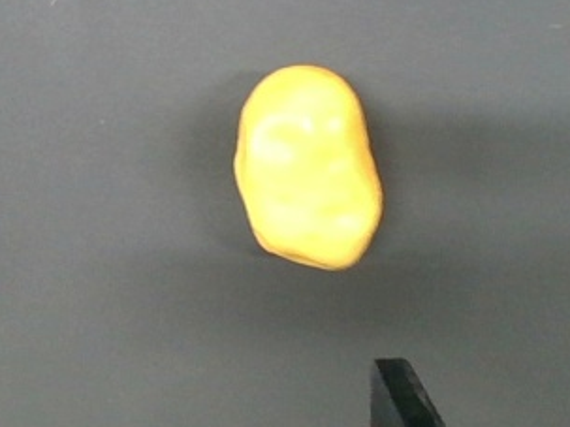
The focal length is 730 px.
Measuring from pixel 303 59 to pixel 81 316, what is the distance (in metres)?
0.176

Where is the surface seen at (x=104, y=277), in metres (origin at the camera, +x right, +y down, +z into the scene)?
(-0.094, 0.033, 0.376)

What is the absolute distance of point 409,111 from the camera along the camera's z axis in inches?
14.05

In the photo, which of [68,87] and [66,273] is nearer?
[68,87]

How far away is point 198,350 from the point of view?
39.0cm

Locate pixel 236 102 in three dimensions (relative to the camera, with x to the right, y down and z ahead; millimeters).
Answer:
(-24, -54, 352)

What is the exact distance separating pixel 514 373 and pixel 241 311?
14.5cm

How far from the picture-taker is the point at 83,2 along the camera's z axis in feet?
1.094

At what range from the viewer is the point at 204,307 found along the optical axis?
0.383 m

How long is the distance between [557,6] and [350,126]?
0.115 m

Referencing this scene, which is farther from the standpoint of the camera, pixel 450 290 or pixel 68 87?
pixel 450 290

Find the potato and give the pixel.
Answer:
(309, 166)

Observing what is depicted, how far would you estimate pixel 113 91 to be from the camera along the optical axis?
0.347 meters

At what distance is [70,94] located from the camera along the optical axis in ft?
1.137

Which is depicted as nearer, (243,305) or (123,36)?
(123,36)

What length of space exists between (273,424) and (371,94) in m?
0.183

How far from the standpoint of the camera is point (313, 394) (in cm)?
40.0

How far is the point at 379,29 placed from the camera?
34.4 cm
